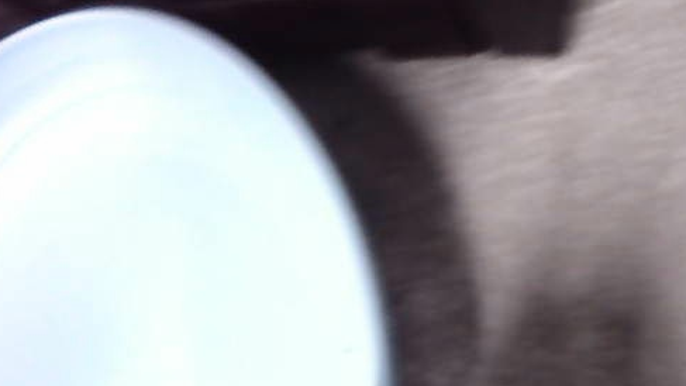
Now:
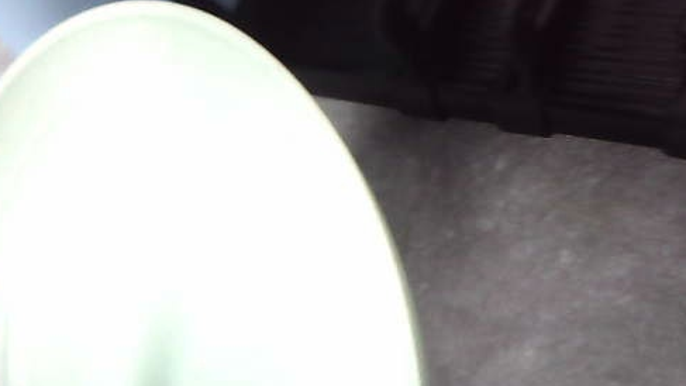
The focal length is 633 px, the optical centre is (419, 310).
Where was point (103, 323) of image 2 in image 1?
out of view
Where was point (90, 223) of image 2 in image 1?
out of view
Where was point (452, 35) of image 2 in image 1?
out of view
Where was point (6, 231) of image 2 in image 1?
out of view
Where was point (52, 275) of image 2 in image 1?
out of view
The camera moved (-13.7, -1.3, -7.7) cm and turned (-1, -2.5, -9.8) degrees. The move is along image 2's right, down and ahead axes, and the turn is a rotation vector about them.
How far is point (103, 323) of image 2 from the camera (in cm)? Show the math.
Same point in image 1: out of view, so can't triangulate
Depth by eye ≈ 20.1 cm
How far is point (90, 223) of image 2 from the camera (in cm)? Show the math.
Same point in image 1: out of view, so can't triangulate
Depth by eye ≈ 19.4 cm
